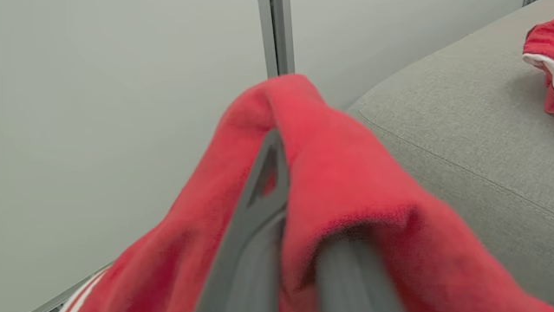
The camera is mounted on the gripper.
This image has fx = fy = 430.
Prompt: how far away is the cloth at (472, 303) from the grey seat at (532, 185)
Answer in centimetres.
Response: 39.1

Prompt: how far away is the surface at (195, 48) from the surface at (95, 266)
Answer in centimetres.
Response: 39.6

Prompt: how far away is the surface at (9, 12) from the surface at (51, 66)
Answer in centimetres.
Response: 8.1

